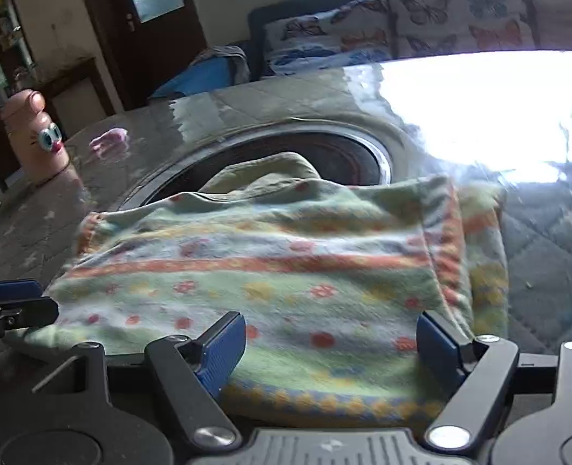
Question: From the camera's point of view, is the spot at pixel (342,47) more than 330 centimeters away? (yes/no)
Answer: no

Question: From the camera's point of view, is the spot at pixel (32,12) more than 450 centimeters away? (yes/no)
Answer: no

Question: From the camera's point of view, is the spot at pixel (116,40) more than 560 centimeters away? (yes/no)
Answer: no

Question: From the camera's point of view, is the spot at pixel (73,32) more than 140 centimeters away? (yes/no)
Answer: yes

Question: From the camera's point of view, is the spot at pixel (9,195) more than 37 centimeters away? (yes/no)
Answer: yes

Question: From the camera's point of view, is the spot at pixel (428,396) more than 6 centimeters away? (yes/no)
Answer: yes

